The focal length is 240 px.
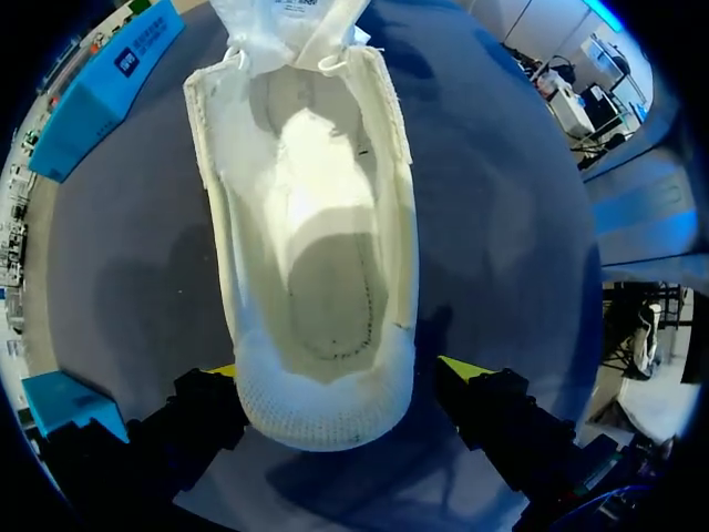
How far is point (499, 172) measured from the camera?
0.172 meters

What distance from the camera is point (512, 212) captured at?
169 mm

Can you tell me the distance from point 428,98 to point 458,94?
0.138 ft

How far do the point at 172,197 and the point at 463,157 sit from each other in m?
0.266

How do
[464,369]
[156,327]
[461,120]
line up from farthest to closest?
[461,120] → [156,327] → [464,369]

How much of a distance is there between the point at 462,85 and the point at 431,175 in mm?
147

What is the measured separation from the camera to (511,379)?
0.066m

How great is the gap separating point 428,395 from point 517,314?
10.2cm

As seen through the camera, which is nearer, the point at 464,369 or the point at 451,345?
the point at 464,369

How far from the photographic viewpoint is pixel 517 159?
17.5 cm

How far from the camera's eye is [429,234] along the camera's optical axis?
0.165 m

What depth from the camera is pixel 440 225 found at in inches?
6.52

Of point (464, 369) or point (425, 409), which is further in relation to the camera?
point (425, 409)

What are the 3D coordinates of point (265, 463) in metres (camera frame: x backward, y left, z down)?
(-0.146, 0.079, 0.173)

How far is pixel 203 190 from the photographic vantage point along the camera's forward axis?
0.163 meters

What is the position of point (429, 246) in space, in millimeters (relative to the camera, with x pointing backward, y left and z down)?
(-164, -56, -18)

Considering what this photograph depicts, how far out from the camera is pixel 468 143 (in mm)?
173

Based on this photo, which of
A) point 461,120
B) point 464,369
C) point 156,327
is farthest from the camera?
point 461,120

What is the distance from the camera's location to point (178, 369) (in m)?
0.151

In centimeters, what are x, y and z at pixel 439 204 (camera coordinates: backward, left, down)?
(-16.7, -6.7, -5.1)

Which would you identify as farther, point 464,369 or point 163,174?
point 163,174

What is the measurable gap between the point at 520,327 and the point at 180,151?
0.362 m

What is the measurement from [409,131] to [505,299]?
164 mm
